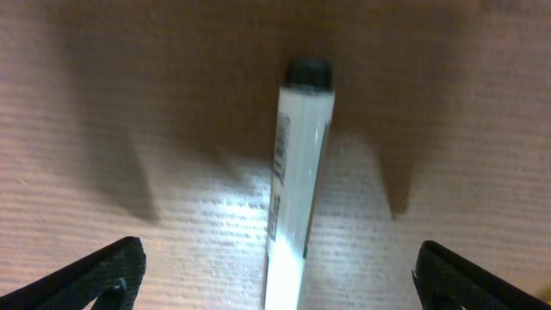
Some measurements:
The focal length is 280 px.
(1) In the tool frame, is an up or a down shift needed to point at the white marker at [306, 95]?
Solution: up
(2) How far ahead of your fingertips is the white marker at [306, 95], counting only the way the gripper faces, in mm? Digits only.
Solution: 7
